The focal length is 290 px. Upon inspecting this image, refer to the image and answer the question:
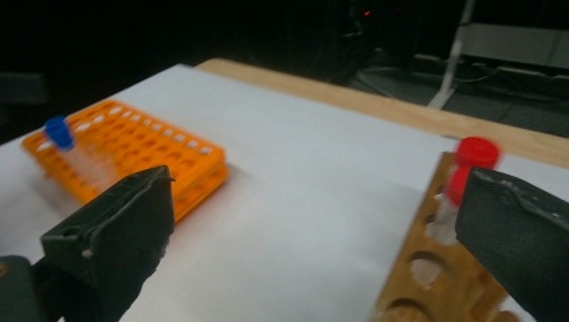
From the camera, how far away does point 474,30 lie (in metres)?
1.36

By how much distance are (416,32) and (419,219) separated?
1.56m

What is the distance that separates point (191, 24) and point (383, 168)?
55.21 inches

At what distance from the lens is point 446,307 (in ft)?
0.44

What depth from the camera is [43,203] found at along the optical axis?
33.5cm

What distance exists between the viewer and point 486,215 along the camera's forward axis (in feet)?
0.24

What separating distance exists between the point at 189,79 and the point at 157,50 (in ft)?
2.87

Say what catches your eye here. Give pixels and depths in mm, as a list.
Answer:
- wooden rack (430, 275): 153 mm

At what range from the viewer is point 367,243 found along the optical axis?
0.26 metres

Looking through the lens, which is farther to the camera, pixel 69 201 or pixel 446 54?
pixel 446 54

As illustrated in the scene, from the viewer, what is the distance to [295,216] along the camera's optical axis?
29.2 centimetres

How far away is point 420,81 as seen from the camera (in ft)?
5.80

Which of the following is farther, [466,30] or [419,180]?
[466,30]

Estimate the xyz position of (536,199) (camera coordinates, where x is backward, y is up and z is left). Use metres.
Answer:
(-0.064, -0.009, -0.056)

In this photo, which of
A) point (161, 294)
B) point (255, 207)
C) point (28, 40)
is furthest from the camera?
point (28, 40)

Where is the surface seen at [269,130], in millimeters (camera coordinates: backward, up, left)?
(-411, 42, 21)

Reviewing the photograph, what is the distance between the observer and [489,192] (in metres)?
0.07

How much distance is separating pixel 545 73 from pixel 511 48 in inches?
21.84
